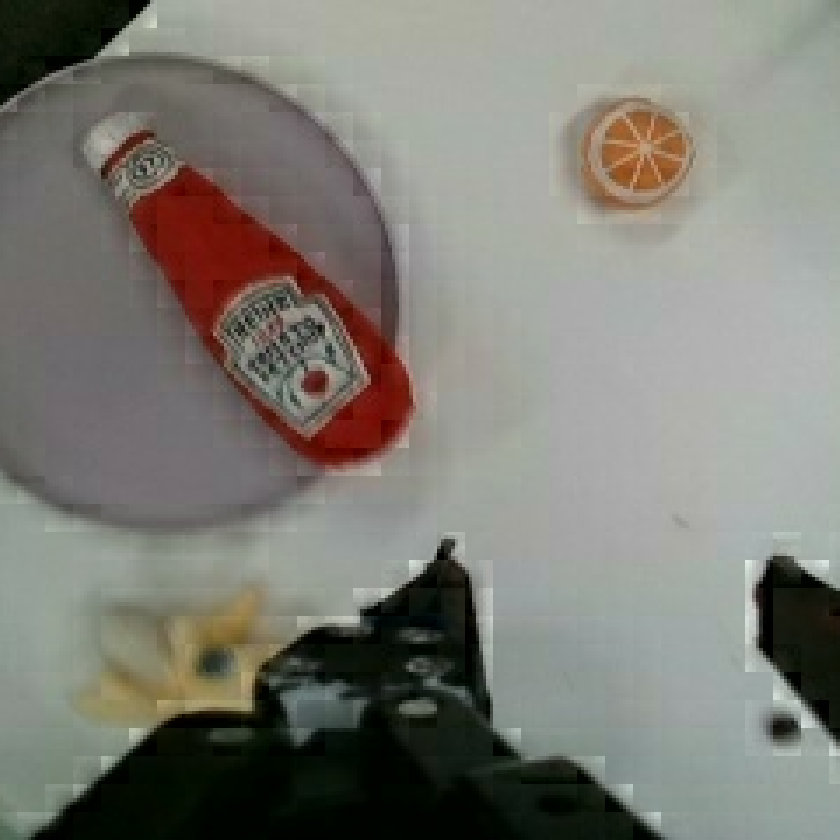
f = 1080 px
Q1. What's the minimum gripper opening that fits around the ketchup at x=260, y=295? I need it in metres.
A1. The ketchup at x=260, y=295: about 0.057 metres.

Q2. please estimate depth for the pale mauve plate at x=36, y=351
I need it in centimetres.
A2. It's about 53.3 centimetres away.

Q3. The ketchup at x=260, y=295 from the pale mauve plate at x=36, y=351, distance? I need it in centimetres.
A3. Around 12.4 centimetres, point to point.

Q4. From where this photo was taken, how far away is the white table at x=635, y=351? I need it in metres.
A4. Estimated at 0.553 metres.

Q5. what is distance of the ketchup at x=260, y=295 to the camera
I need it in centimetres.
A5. Looks like 49.3 centimetres.

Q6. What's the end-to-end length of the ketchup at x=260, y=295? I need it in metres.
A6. around 0.205 metres

